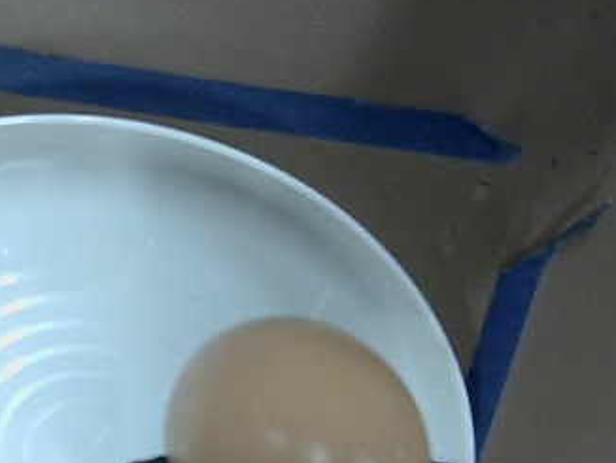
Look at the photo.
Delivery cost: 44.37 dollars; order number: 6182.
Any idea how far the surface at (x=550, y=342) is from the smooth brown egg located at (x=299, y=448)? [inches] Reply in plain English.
Roughly 4.2 inches in a straight line.

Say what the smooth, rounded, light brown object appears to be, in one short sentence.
It appears to be a brown egg.

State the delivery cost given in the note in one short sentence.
The delivery cost is 44.37 dollars.

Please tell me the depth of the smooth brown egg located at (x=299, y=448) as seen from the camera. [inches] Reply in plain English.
5.1 inches, roughly.

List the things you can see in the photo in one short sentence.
There is a light brown egg-like object, a white dish, strips of blue tape and a brown surface.

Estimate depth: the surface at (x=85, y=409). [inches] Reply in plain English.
That's 8.2 inches.

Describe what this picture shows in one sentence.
A smooth, light brown, egg-like object sits in a shiny white dish on a brown surface marked with strips of blue tape.

